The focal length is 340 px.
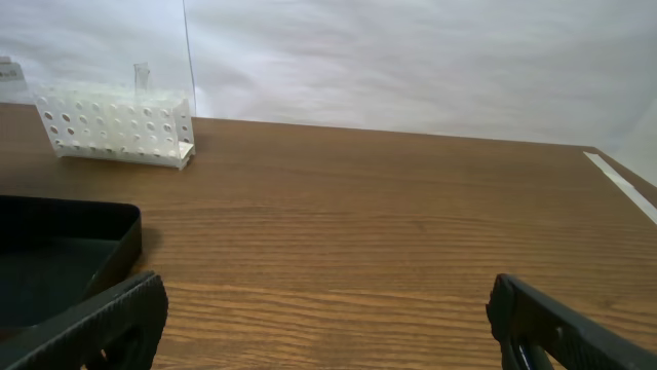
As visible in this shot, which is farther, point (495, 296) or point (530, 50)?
point (530, 50)

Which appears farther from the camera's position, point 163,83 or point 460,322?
point 163,83

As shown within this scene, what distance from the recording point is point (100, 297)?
0.081 meters

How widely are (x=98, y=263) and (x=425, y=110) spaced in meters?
0.551

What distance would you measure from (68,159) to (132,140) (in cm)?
10.5

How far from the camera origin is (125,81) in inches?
22.55

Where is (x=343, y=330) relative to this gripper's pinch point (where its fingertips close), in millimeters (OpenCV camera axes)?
(13, 87, 177)

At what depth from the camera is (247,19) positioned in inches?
20.77

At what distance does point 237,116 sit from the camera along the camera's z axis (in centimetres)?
61.4

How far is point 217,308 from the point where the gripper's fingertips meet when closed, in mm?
217

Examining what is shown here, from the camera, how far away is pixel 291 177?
1.557 ft

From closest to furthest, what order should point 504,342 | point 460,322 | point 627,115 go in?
point 504,342
point 460,322
point 627,115

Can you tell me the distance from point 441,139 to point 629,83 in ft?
1.156

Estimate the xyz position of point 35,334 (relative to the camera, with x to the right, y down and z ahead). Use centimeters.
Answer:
(-5.4, 2.7, 6.2)

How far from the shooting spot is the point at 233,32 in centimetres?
53.6

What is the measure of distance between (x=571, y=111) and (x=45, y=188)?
853mm

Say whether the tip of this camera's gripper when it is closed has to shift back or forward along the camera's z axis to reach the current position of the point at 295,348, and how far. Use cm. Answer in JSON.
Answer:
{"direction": "forward", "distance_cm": 16.0}

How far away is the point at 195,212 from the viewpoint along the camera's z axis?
15.32 inches

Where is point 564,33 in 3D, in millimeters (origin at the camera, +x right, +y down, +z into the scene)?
(399, -261, 561)

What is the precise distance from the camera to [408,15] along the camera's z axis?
1.761 ft

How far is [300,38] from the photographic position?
0.548 metres

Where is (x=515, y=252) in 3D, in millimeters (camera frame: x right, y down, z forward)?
(214, 73, 379)

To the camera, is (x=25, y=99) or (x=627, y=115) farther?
(x=627, y=115)

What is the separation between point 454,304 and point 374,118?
0.401 meters

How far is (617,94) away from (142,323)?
82.3 cm

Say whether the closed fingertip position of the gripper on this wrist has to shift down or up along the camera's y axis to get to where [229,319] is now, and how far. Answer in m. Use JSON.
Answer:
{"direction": "down", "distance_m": 0.077}

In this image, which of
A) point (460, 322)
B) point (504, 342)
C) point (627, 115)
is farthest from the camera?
point (627, 115)
